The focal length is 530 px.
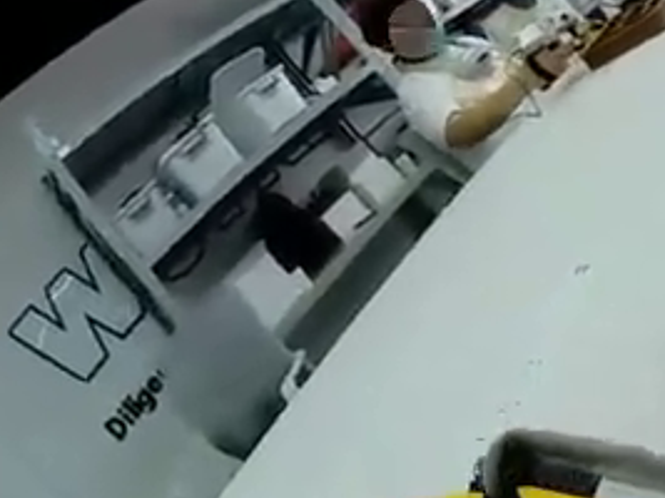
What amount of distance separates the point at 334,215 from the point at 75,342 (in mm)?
1397

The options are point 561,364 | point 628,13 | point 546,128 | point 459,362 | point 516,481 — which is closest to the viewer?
point 516,481

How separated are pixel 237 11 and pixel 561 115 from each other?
258.3 centimetres

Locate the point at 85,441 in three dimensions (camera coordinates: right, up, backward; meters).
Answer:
(-1.183, -0.826, -2.114)

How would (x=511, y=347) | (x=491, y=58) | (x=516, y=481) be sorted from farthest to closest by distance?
1. (x=491, y=58)
2. (x=511, y=347)
3. (x=516, y=481)

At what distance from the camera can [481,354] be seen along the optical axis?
1.618 feet

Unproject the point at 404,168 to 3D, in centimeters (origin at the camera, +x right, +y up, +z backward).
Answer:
(36.4, 41.6, -268.4)

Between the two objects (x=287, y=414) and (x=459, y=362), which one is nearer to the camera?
(x=459, y=362)

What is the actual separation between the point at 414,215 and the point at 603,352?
2653mm

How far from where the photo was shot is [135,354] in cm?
232.9

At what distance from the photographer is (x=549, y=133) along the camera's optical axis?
3.194 ft

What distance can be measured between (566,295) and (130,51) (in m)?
2.887

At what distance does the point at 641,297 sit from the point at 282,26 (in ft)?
9.084

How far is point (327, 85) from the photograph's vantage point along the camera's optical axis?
237.1 centimetres

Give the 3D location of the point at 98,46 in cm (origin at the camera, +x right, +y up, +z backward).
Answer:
(-140.1, 109.9, -263.8)

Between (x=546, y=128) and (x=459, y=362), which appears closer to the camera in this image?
(x=459, y=362)

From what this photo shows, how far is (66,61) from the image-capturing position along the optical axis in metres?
2.544

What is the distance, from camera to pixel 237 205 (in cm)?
271.8

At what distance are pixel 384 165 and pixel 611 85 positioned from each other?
5.902 feet

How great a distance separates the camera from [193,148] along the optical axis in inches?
79.70

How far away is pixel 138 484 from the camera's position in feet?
7.071

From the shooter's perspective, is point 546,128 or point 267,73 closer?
point 546,128

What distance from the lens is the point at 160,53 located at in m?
2.763
